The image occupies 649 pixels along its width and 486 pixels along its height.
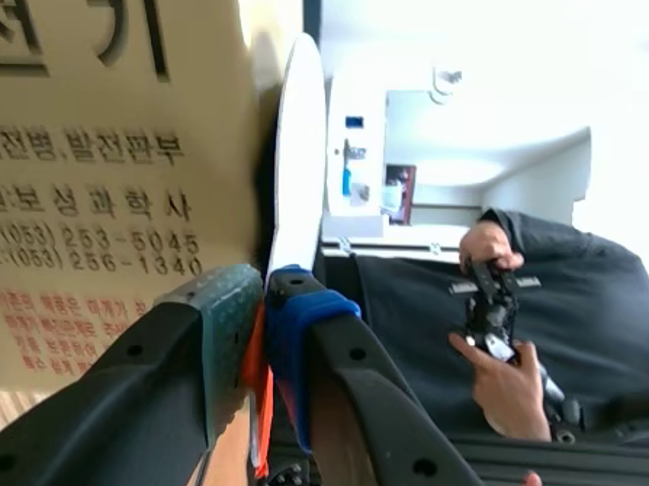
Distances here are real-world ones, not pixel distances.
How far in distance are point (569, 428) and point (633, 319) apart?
0.894 ft

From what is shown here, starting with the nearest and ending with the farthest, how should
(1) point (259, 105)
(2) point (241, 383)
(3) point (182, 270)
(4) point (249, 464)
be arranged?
(2) point (241, 383) → (1) point (259, 105) → (3) point (182, 270) → (4) point (249, 464)

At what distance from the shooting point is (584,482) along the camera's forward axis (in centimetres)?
74.2

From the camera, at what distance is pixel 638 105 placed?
2.43 m

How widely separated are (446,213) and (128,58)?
9.286ft

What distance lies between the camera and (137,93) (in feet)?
0.42

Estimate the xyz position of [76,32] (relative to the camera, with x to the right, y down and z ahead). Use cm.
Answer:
(-5.3, -4.5, 12.2)

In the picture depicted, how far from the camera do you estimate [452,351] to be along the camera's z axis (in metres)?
0.88

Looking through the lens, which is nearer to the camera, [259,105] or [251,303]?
[251,303]

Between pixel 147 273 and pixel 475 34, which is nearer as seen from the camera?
pixel 147 273

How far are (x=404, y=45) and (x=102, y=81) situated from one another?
258.2 centimetres

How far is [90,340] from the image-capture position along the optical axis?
0.576 feet

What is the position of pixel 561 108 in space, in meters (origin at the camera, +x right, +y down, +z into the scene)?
(1.016, -0.579, 2.477)

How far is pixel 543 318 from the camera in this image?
0.94m

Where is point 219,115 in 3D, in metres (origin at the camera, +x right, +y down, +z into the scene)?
(-0.024, -0.029, 0.130)

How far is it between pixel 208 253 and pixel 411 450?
3.89 inches

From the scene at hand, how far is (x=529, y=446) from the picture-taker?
0.75 m

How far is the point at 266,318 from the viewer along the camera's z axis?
109 mm

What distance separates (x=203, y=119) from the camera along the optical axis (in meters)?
0.13

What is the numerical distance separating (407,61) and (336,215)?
0.78m

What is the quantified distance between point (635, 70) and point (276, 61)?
2731 millimetres

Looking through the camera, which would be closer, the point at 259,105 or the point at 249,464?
the point at 259,105

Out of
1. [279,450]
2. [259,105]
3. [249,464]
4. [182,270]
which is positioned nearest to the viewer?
[259,105]
